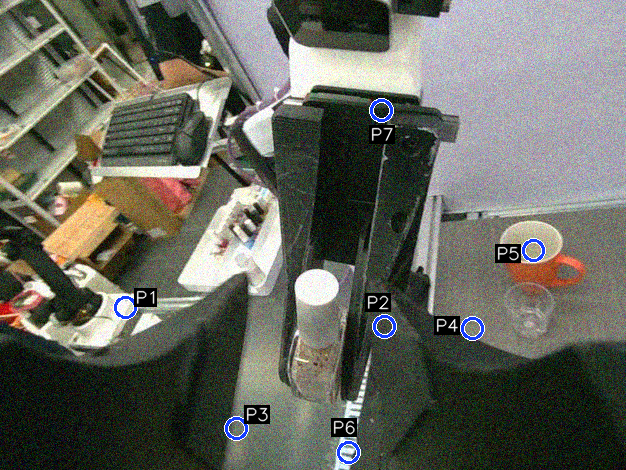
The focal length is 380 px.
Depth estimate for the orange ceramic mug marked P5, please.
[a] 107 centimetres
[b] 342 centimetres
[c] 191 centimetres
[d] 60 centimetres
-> [d]
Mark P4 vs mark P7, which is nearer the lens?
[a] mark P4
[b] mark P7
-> [b]
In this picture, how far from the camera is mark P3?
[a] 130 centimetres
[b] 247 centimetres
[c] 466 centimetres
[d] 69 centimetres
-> [d]
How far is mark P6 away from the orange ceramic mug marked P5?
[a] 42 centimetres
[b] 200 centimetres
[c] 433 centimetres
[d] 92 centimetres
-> [a]
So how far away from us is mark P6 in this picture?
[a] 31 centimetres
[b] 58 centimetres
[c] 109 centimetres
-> [b]
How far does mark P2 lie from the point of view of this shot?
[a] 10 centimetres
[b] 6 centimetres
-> [a]
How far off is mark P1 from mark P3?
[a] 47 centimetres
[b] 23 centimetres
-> [a]
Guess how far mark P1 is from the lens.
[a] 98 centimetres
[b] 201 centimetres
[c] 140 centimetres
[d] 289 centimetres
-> [a]
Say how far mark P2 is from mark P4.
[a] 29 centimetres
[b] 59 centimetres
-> [b]
